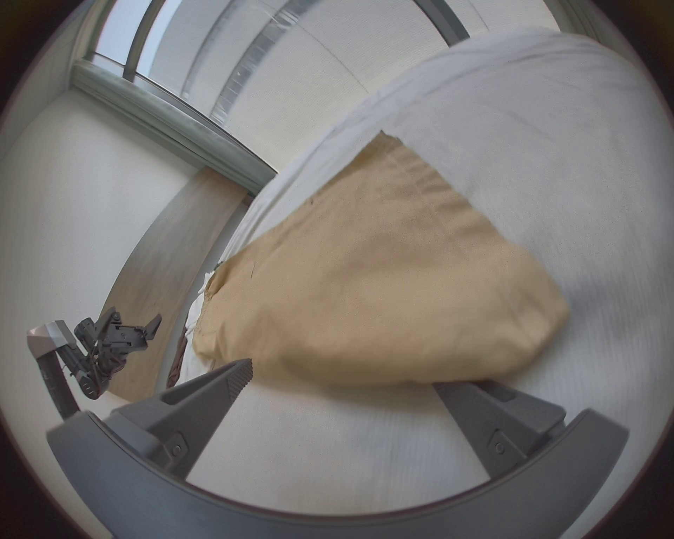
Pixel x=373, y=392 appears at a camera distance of 85 mm.
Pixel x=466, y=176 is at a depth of 101 mm.
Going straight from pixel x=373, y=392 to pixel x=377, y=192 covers 146 mm.
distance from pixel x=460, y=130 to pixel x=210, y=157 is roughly 1443 mm
